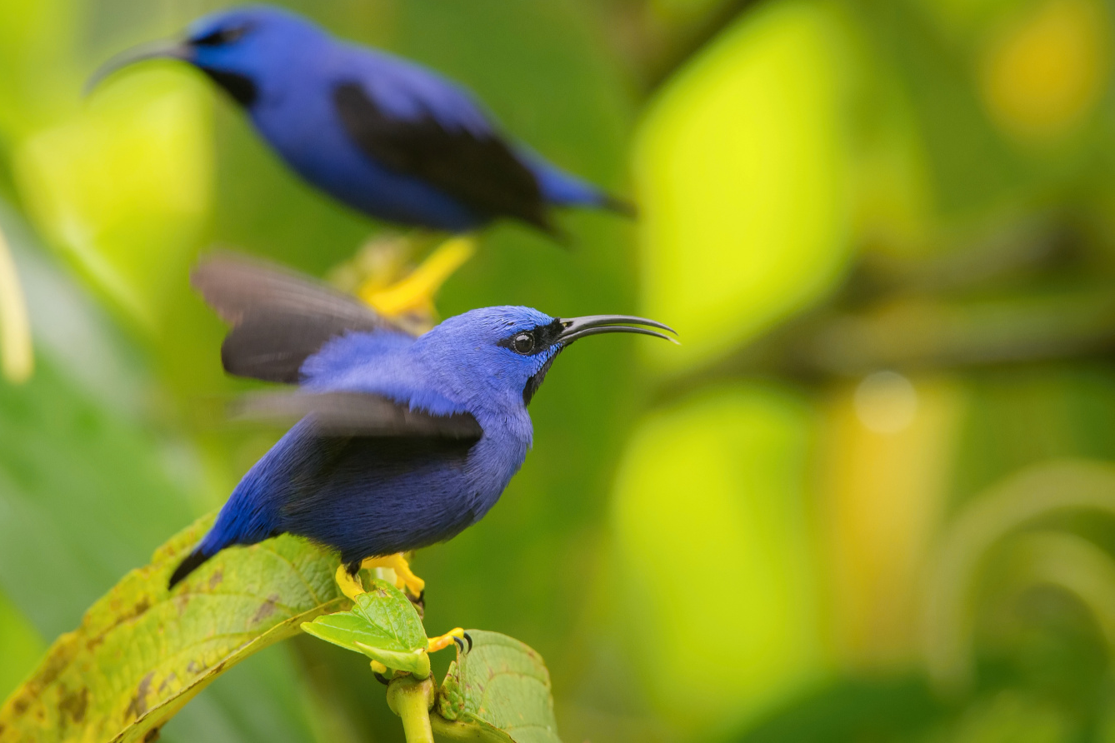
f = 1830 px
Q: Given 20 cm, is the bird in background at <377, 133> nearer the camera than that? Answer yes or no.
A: No
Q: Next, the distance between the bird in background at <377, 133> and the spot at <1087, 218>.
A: Around 196 mm
